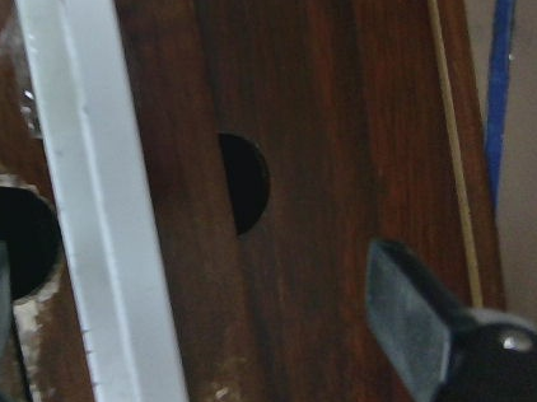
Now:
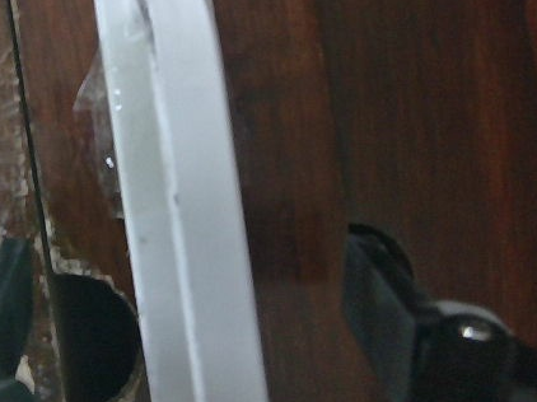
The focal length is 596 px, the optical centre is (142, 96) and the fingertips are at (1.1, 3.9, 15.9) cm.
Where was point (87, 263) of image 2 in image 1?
[14, 177]
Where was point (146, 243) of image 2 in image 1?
[63, 155]
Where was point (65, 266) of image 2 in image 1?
out of view
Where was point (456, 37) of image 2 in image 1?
out of view
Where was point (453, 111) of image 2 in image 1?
[293, 43]
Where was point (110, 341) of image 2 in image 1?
[36, 239]
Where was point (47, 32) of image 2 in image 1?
out of view
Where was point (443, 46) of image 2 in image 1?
out of view
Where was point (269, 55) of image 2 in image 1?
[152, 4]
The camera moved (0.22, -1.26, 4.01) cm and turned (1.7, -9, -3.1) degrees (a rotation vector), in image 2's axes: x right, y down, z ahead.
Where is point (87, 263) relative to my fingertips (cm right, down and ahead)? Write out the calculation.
Same point in image 1: (14, 177)
Lens distortion: small
Corrected for the turn = (14, 177) rotated by (-1.7, 9, 3.1) degrees = (105, 189)
Shift in y = 189 - 263 = -74 px
Pixels from centre = 189 - 96 = 93 px
Depth = (focal length · move down - pixels from centre · move ahead) / shift = (596 · (-1.26) - 93 · 4.01) / (-74) = (-750.96 - 372.93) / (-74) = -1123.89 / (-74) = 15.2 cm
Right of the camera = (x - centre x) · depth / focal length = (87 - 142) · 15.2 / 596 = -1.4 cm
Down from the camera = (y - centre y) · depth / focal length = (263 - 96) · 15.2 / 596 = 4.3 cm
Offset = (right, down, depth) - fingertips = (-1.4, 4.3, 15.2) - (1.1, 3.9, 15.9) = (-2.5, 0.4, -0.7) cm
Between the fingers? maybe
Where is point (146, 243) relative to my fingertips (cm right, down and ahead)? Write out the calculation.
Same point in image 1: (63, 155)
Lens distortion: small
Corrected for the turn = (63, 155) rotated by (-1.7, 9, 3.1) degrees = (153, 171)
Shift in y = 171 - 243 = -72 px
Pixels from centre = 171 - 96 = 75 px
Depth = (focal length · move down - pixels from centre · move ahead) / shift = (596 · (-1.26) - 75 · 4.01) / (-72) = (-750.96 - 300.75) / (-72) = -1051.71 / (-72) = 14.6 cm
Right of the camera = (x - centre x) · depth / focal length = (146 - 142) · 14.6 / 596 = 0.1 cm
Down from the camera = (y - centre y) · depth / focal length = (243 - 96) · 14.6 / 596 = 3.6 cm
Offset = (right, down, depth) - fingertips = (0.1, 3.6, 14.6) - (1.1, 3.9, 15.9) = (-1.0, -0.3, -1.3) cm
Between the fingers? yes
